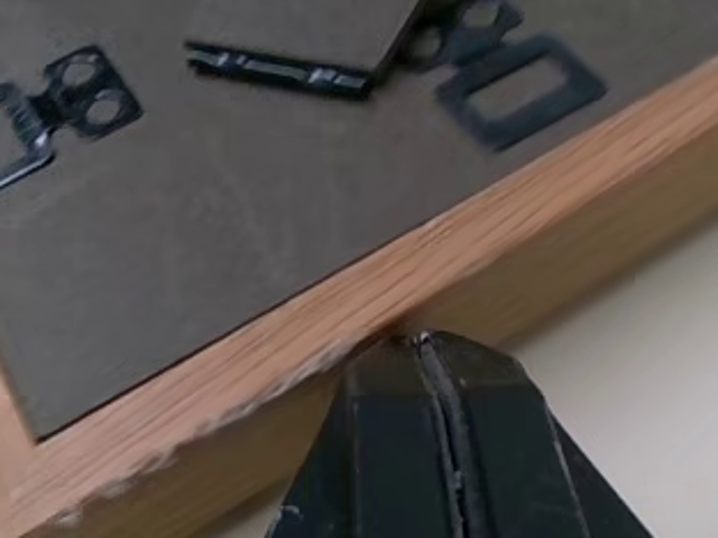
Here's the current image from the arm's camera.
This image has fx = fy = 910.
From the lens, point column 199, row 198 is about 4.6 in away.
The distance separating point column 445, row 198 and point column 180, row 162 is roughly 1.4 in.
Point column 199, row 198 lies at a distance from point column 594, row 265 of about 2.1 in.
